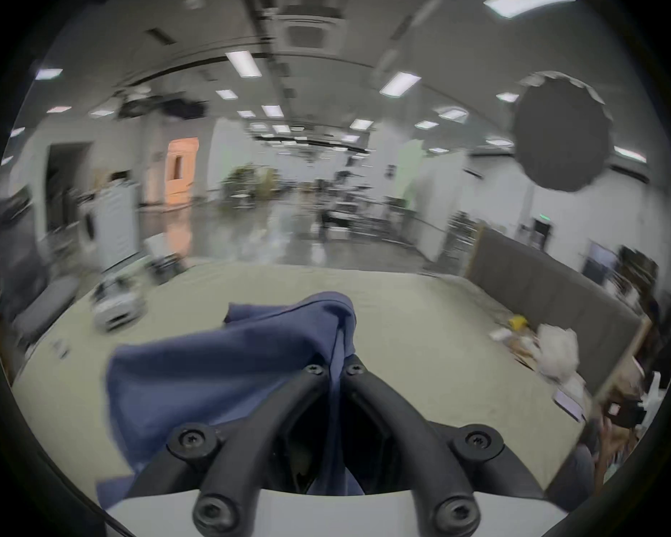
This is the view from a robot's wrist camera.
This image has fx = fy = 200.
point (481, 261) depth estimate	1.0m
distance from point (469, 302) to point (396, 113)	6.4m
3D dist point (363, 267) to point (504, 297)	1.8m
point (266, 224) z-depth	4.1m
range to point (363, 267)	2.5m
camera depth of point (504, 297)	0.8m
